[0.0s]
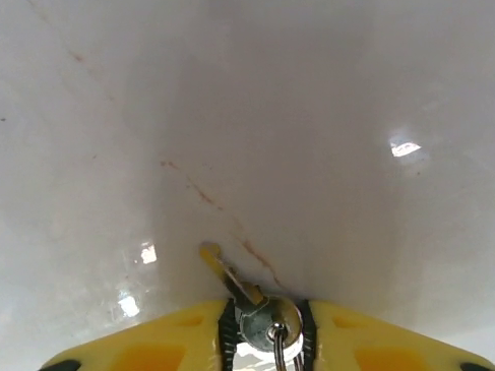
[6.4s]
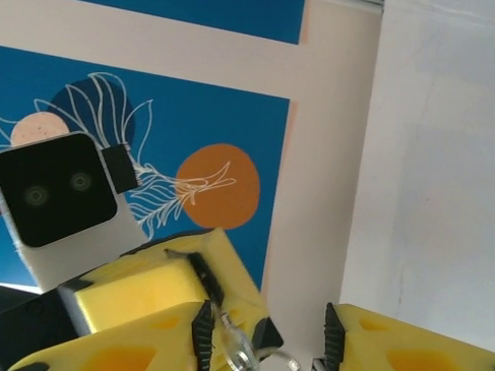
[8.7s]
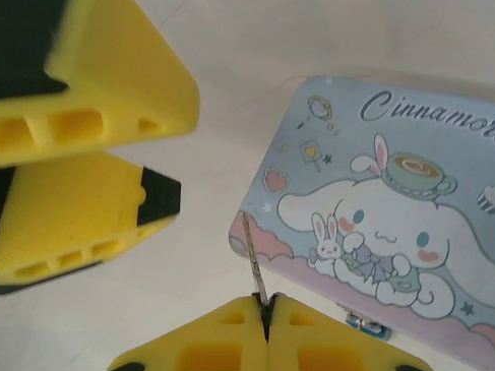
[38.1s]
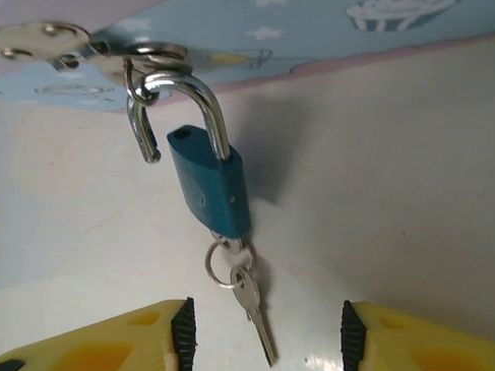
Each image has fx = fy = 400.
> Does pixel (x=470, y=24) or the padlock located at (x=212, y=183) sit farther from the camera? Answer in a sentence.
Looking at pixel (x=470, y=24) and the padlock located at (x=212, y=183), the one further back is the padlock located at (x=212, y=183).
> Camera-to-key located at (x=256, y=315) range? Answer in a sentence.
The distance from the camera to the key located at (x=256, y=315) is 11.7cm.
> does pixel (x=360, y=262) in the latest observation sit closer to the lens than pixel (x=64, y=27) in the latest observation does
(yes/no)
No
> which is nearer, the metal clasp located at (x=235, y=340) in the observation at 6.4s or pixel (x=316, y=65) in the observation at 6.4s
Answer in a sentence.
From the camera's viewpoint, the closer of the metal clasp located at (x=235, y=340) in the observation at 6.4s and pixel (x=316, y=65) in the observation at 6.4s is the metal clasp located at (x=235, y=340) in the observation at 6.4s.
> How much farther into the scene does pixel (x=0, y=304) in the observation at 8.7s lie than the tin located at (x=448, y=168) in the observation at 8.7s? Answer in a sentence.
From the viewpoint, pixel (x=0, y=304) in the observation at 8.7s is farther than the tin located at (x=448, y=168) in the observation at 8.7s by approximately 22.5cm.
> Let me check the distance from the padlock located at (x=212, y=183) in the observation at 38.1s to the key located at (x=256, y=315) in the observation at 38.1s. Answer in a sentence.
The vector from the padlock located at (x=212, y=183) in the observation at 38.1s to the key located at (x=256, y=315) in the observation at 38.1s has a length of 4.4cm.
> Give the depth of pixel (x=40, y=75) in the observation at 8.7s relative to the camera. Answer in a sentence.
The camera sees pixel (x=40, y=75) in the observation at 8.7s at a depth of 6.4cm.
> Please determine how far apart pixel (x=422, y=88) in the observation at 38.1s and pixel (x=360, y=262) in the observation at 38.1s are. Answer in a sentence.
From pixel (x=422, y=88) in the observation at 38.1s to pixel (x=360, y=262) in the observation at 38.1s it is 4.4cm.
